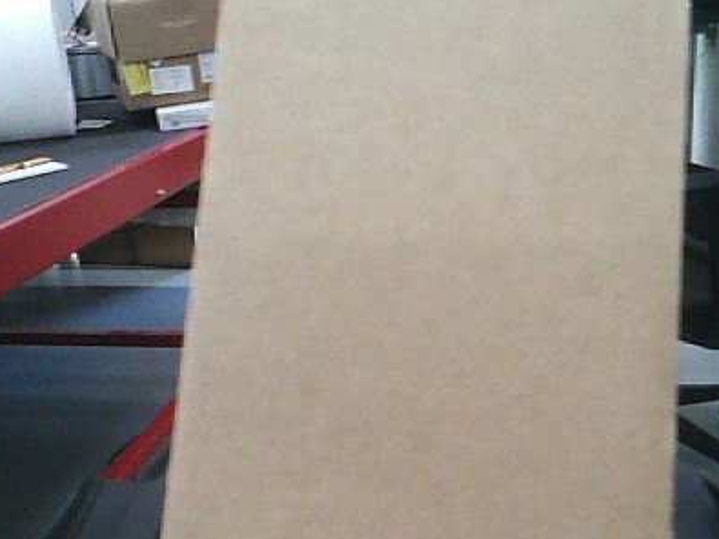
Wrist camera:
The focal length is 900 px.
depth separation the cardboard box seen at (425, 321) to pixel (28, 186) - 155.6cm
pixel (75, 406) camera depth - 265.8cm
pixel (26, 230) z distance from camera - 149.0cm
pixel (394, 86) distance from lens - 8.8cm
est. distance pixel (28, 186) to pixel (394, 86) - 166.7cm
